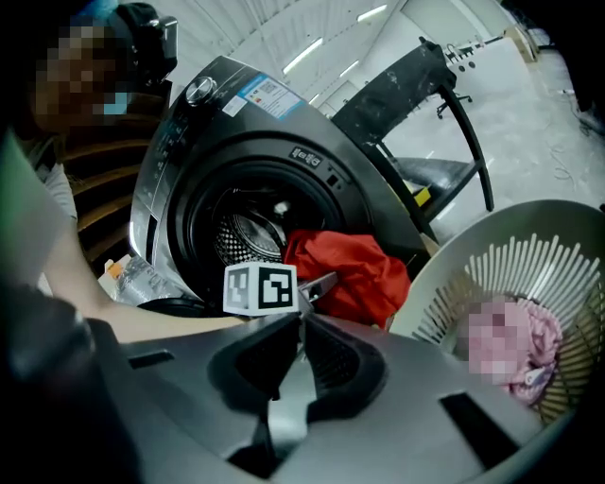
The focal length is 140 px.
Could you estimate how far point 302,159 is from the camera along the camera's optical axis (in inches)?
9.47

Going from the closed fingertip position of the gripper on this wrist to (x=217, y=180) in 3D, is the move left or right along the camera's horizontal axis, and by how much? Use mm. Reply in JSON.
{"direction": "left", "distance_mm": 163}

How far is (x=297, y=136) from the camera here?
214mm

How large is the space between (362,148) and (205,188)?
42.3 centimetres

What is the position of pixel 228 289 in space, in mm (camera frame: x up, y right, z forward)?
(-67, -106, 181)

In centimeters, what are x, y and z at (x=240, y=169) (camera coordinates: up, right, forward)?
(13.7, -12.1, 24.1)

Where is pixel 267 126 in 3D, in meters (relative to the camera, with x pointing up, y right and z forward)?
(0.199, -0.062, 0.201)

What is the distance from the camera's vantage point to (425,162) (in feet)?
2.051

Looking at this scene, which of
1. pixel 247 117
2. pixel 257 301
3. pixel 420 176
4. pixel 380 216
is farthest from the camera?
pixel 420 176

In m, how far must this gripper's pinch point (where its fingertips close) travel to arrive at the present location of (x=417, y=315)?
0.200

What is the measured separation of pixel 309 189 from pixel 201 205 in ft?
0.751

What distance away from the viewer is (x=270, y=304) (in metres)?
0.164

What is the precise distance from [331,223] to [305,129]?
18.9cm

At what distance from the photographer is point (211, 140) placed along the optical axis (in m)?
0.200

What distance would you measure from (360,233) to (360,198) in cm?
7.7

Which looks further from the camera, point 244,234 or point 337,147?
point 244,234

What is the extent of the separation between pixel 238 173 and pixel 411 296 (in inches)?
13.90

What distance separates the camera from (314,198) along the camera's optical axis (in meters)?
0.276

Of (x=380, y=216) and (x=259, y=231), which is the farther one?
(x=259, y=231)

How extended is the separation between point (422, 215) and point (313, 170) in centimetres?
50.2

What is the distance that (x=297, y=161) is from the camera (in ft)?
0.794

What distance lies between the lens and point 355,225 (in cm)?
29.7

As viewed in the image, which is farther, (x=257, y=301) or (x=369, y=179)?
(x=369, y=179)

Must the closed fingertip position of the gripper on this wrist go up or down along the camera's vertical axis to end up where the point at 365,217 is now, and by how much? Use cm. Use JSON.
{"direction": "up", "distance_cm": 10.5}

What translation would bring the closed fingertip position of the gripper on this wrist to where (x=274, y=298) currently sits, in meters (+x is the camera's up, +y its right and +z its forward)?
(-0.018, -0.030, 0.063)

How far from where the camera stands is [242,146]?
0.219 metres

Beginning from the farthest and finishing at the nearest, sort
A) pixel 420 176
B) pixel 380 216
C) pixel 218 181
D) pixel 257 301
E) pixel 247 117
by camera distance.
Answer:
pixel 420 176
pixel 380 216
pixel 218 181
pixel 247 117
pixel 257 301
